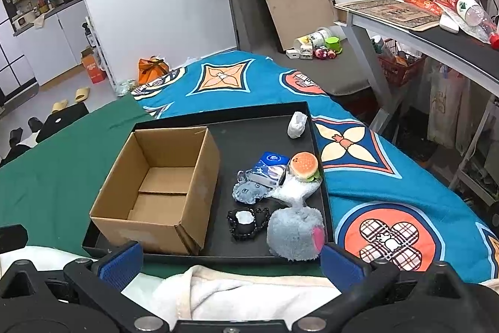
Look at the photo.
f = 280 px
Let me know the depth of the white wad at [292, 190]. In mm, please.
It's roughly 435mm from the lens.
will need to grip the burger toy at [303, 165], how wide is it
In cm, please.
roughly 5.2cm
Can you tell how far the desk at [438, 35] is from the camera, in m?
I'd say 0.346m.
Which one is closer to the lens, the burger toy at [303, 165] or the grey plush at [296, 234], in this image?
It looks like the grey plush is nearer.
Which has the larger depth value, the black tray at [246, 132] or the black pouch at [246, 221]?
Probably the black tray.
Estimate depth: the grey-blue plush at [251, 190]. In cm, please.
Around 46.1cm.
